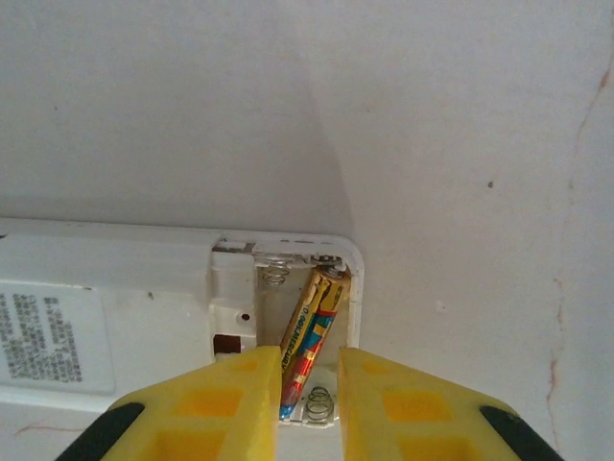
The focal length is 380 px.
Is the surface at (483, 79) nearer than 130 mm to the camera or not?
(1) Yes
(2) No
(1) Yes
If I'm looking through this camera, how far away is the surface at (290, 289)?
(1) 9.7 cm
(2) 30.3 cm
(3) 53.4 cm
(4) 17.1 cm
(1) 9.7 cm
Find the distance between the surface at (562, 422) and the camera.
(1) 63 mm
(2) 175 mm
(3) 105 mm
(3) 105 mm
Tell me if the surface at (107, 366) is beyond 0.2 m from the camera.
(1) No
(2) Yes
(1) No
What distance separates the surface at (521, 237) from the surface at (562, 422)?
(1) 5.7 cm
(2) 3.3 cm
(1) 5.7 cm
